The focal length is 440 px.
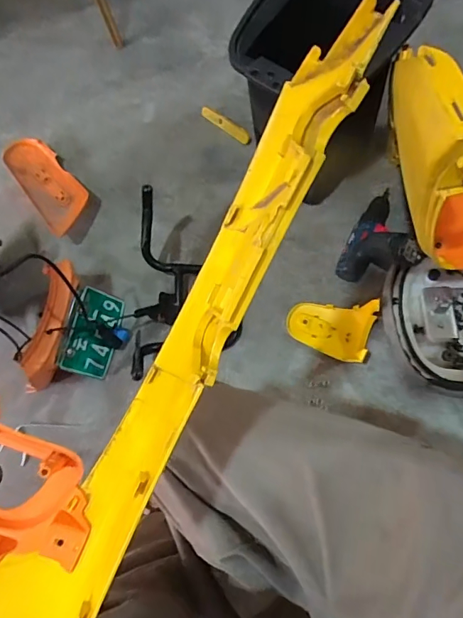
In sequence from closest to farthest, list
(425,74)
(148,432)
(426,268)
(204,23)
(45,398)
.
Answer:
(148,432), (425,74), (426,268), (45,398), (204,23)

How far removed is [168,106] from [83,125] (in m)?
0.22

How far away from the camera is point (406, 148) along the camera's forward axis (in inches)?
20.14

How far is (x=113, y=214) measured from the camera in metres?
1.03

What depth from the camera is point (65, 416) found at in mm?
844

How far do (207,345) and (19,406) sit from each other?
2.469ft

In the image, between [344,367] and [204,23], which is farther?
[204,23]

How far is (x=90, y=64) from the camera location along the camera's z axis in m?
1.21

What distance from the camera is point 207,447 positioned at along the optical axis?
1.216 feet

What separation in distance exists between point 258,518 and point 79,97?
3.719 feet

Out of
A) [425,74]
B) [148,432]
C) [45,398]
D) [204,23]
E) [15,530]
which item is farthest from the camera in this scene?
[204,23]

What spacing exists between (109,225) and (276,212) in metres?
0.88

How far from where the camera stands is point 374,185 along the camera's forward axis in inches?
36.24

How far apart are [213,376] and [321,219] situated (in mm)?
747

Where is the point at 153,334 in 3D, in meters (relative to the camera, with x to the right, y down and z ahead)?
(-0.157, 0.051, 0.882)

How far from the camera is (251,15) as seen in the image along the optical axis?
0.85 metres

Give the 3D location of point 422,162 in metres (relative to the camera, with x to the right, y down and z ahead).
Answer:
(0.211, -0.162, 0.469)

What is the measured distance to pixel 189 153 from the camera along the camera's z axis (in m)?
1.01

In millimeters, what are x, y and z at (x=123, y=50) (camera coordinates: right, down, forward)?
(-307, -734, 1211)

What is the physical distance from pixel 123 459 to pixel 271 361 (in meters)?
0.55

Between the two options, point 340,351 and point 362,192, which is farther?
point 362,192

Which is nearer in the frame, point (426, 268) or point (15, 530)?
point (15, 530)

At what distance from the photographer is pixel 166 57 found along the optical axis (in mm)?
1157
